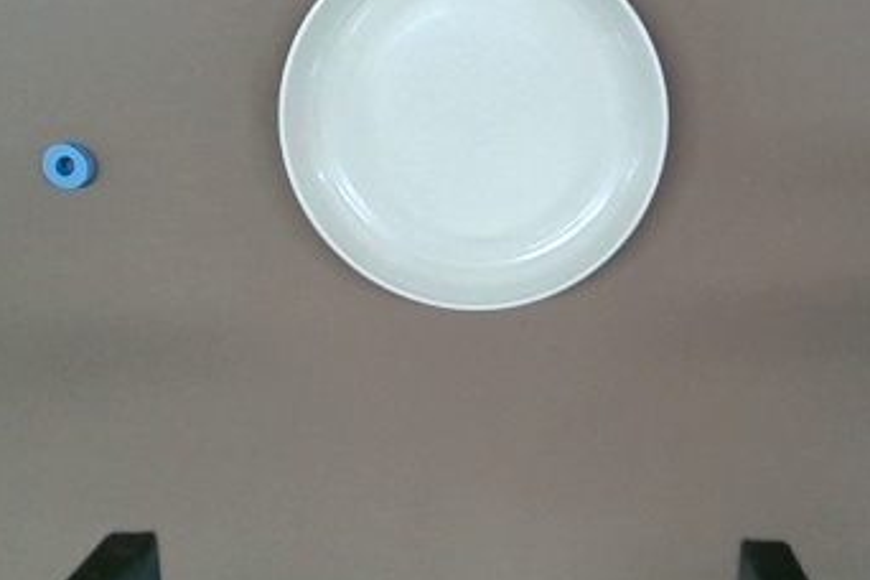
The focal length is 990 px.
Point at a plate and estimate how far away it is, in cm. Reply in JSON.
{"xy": [474, 103], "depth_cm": 51.8}
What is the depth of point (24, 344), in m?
0.569
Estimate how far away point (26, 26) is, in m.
0.520
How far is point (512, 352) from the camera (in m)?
0.559
